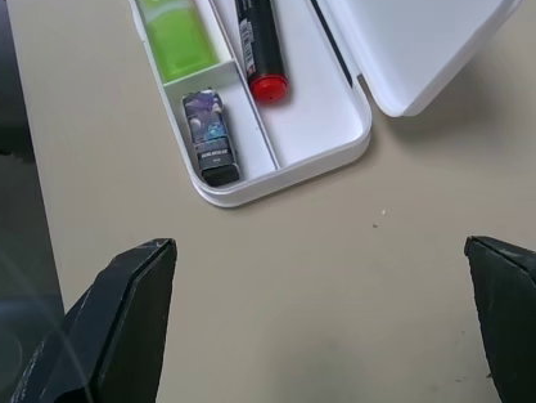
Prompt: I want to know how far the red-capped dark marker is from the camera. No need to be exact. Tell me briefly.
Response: The camera is 242 millimeters from the red-capped dark marker.

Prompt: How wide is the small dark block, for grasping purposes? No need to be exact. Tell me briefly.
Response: Best guess: 17 millimeters.

